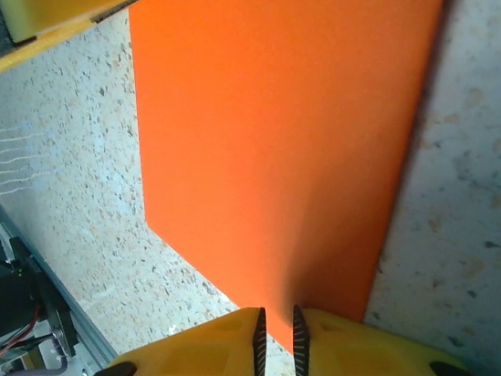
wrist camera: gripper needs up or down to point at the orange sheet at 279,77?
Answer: Up.
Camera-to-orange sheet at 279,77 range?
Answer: About 7.5 cm.
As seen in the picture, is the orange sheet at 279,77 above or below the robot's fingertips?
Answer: Above.
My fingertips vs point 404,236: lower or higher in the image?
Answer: Lower.
